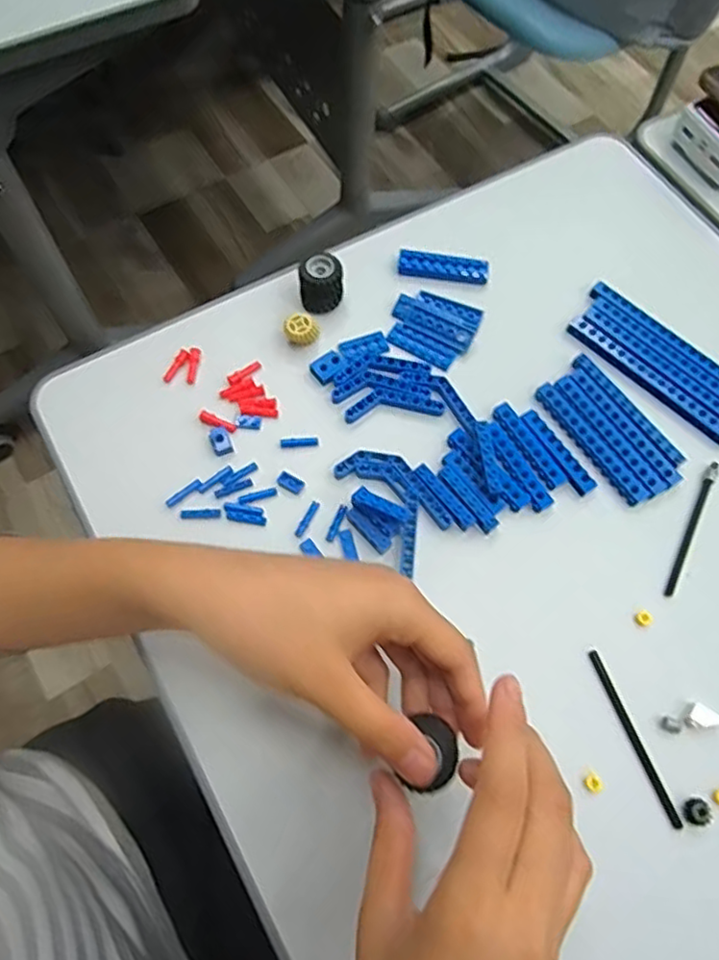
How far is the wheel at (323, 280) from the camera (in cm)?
43.9
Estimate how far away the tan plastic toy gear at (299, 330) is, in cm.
43.0
